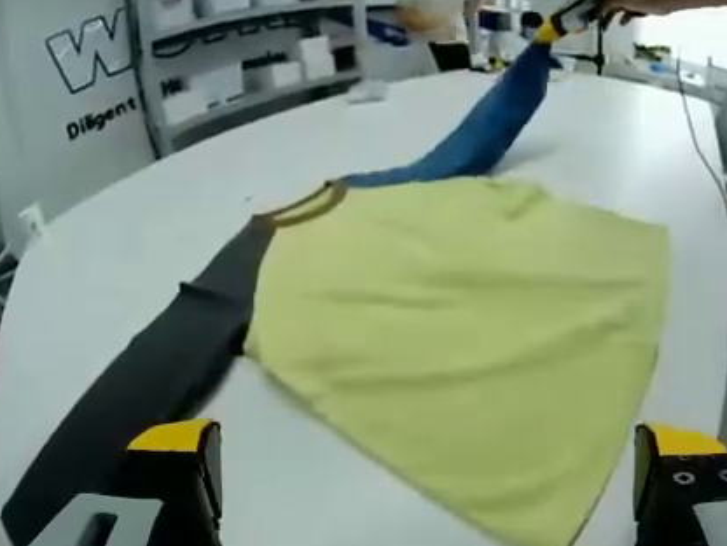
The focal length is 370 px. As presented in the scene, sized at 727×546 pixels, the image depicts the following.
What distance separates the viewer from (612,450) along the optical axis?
0.157 m

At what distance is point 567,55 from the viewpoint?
1.575 metres

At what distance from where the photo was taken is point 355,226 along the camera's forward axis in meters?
0.399

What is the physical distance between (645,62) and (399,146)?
140.61 inches

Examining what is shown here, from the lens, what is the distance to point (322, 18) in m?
2.603

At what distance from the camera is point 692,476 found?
52 millimetres

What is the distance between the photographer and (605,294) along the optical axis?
0.255 meters

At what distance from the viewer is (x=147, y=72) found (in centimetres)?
151.9

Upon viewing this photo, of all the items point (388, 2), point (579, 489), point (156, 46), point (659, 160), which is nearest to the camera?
point (579, 489)

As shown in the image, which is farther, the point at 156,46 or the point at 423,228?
the point at 156,46

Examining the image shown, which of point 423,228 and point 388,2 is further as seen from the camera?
point 388,2

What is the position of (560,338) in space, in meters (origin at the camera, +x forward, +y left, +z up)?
(0.231, -0.136, -0.047)

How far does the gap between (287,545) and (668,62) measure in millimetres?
4363

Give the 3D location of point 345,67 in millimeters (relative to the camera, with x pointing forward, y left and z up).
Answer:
(2761, 211, 1693)

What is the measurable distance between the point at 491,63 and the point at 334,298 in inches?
64.72

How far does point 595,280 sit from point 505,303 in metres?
0.088

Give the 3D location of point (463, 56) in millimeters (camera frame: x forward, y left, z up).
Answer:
(1523, -445, 1042)

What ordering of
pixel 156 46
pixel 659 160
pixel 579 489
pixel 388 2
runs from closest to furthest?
pixel 579 489 < pixel 659 160 < pixel 156 46 < pixel 388 2

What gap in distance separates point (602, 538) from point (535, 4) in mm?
5993

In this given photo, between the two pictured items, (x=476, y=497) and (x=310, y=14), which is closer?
(x=476, y=497)

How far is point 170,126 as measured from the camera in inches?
69.12

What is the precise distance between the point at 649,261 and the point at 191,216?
0.588 m

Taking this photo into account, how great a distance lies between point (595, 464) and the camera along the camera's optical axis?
154mm
